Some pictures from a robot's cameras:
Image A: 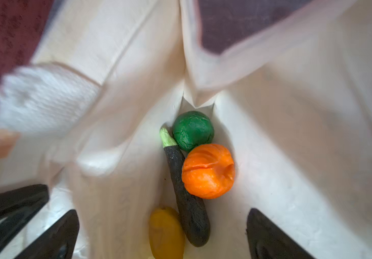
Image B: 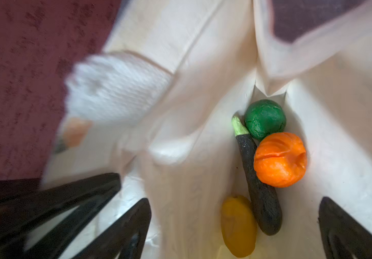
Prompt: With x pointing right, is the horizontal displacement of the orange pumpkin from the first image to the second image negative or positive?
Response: Positive

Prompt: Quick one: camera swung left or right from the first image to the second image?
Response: Left

